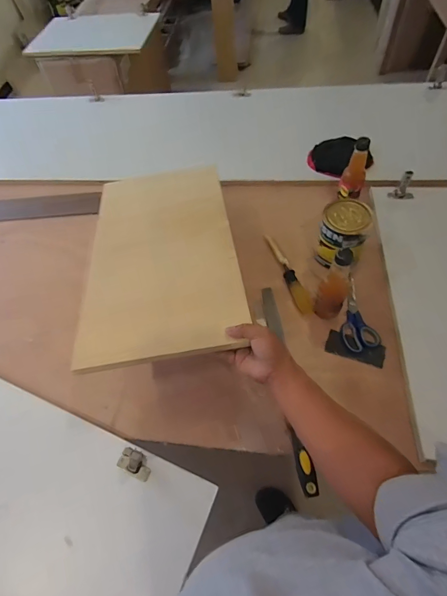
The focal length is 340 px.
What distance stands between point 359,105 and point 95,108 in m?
0.966

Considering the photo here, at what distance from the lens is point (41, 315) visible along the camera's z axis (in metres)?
0.809

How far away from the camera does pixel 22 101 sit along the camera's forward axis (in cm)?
131.9

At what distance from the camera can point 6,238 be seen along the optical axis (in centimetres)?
97.9

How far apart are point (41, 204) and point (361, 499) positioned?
43.65 inches

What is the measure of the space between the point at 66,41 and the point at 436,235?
8.204ft

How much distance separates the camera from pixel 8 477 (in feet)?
2.038

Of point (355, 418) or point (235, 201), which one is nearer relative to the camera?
point (355, 418)

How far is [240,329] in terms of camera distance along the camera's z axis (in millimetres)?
550

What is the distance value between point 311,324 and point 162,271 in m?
0.346

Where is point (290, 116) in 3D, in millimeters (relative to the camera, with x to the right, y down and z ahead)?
(229, -618, 1159)

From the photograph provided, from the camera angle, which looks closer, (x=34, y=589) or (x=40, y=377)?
(x=34, y=589)

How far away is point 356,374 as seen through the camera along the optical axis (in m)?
0.665

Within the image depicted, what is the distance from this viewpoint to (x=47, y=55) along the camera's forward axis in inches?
73.88

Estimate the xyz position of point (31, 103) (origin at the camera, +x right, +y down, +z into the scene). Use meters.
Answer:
(-0.756, -0.766, 1.317)

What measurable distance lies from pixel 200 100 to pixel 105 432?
1.172 metres

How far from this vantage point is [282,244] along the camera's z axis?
0.914m

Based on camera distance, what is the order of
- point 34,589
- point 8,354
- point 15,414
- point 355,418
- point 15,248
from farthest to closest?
point 15,248
point 8,354
point 15,414
point 34,589
point 355,418

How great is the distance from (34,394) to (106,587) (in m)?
0.361

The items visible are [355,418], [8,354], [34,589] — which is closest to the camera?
[355,418]

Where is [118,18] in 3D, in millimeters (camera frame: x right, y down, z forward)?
(-636, -1696, 2033)

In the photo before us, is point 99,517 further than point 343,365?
No

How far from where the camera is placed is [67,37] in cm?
214.3
